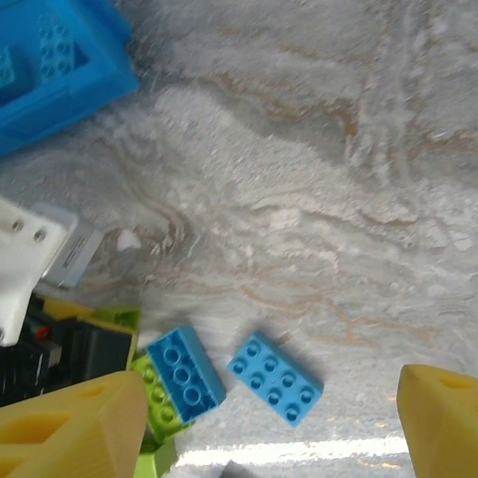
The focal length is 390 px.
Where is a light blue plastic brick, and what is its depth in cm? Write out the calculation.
Position in the image: (262, 365)
Endpoints: (241, 349), (311, 408)
Size in the image = √((311 − 241)² + (408 − 349)²) = 92 px
Real size ≈ 6.2 cm
Depth = focal length × real size / size in the image = 390 × 6.2 / 92 = 26.3 cm
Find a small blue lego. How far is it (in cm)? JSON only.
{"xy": [5, 77], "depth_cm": 32.8}
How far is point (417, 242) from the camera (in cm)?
27.4
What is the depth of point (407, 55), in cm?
28.2
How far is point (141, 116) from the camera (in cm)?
32.6
